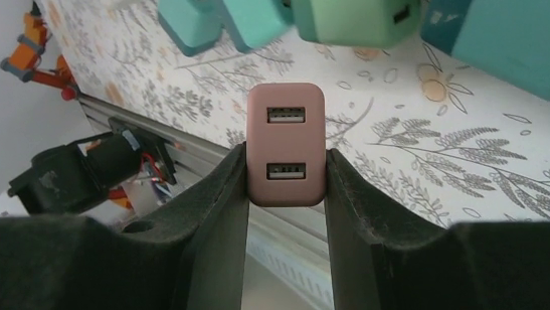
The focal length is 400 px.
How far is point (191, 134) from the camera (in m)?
0.401
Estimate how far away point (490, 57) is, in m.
0.114
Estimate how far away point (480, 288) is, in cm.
3.1
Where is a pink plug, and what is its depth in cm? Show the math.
Location: (287, 124)
Edge pixels: (286, 84), (286, 205)
Span in pixels = 205 - 84 = 121 px
Real span: about 3.9 cm
Distance = focal length * real span / span in pixels = 400 * 3.9 / 121 = 12.9 cm
